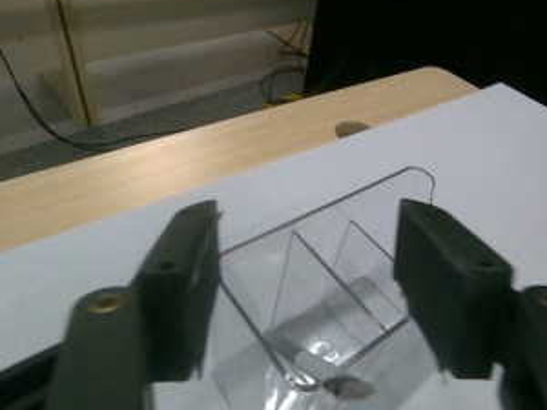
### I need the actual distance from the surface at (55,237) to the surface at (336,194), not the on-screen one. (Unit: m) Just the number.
0.216

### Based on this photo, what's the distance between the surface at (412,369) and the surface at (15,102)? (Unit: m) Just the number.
1.708

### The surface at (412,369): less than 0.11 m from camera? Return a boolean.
False

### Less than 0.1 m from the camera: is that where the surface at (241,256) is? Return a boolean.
False

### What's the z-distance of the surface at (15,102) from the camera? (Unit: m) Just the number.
1.483

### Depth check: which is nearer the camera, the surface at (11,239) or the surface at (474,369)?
surface at (474,369)

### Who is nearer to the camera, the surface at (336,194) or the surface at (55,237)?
surface at (55,237)

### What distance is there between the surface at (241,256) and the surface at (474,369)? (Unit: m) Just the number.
0.097

